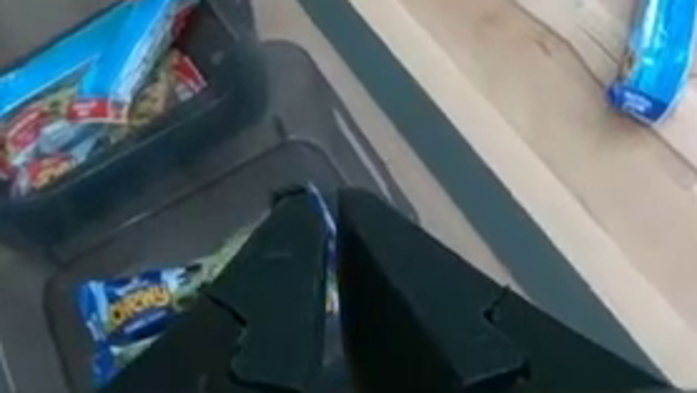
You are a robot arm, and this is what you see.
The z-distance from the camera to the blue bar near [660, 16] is 43.3 cm.
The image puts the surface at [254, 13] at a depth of 50.1 cm.
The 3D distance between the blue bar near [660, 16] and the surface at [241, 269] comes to 40.5 cm.
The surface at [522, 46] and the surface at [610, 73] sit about 4.8 cm from each other.
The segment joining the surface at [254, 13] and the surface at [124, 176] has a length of 14.3 cm.
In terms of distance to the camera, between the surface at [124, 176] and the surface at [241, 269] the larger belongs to the surface at [124, 176].
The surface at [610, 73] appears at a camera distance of 44.9 cm.
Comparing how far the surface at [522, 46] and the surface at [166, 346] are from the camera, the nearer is the surface at [166, 346].
